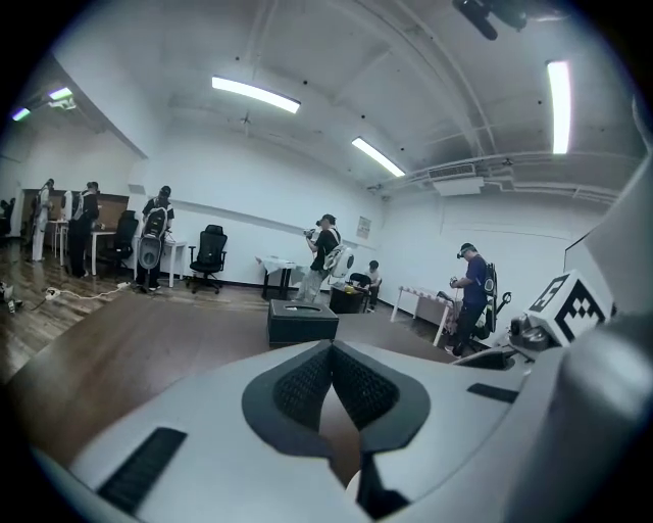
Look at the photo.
Q1. Of pixel (443,179) and pixel (337,266), which sits deeper in the scene?
A1. That's pixel (443,179).

Q2. Of pixel (232,163) and pixel (432,140), which sits deeper in the scene?
A2. That's pixel (232,163).

Q3. Report the depth value at pixel (215,168). A rough figure will do.
A3. Somewhere near 2.5 m.

